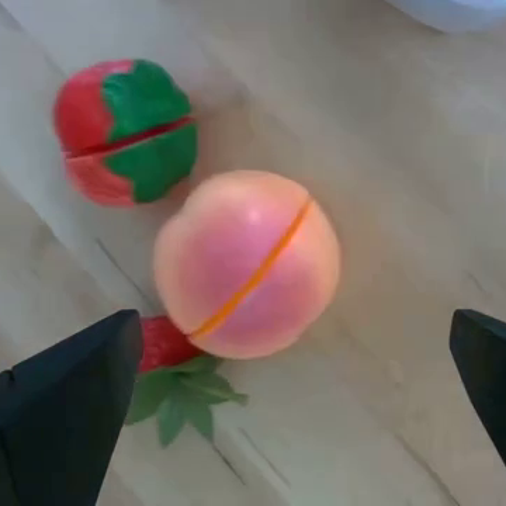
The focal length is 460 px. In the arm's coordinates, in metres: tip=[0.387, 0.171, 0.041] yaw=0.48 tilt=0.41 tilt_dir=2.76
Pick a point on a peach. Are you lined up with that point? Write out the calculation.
Peach: at (246, 264)
Where the gripper would land: (320, 316)
Offset right in the image ≈ -0.016 m
Offset up in the image ≈ 0.015 m
Image right, in the arm's axes = (cos(yaw), sin(yaw)) = (cos(0.48), sin(0.48)) = (0.887, 0.462)
Image up, in the arm's axes = (-sin(yaw), cos(yaw)) = (-0.462, 0.887)
Move = offset right · image right + offset up · image up = -0.016 · (0.887, 0.462) + 0.015 · (-0.462, 0.887) = (-0.021, 0.006) m
Target = tip + move = (0.387, 0.171) + (-0.021, 0.006) = (0.366, 0.177) m
Distance to move = √((-0.021)² + 0.006²) = 0.022 m
Lined up (within 0.02 m)? 0.022 ≥ 0.02, so no
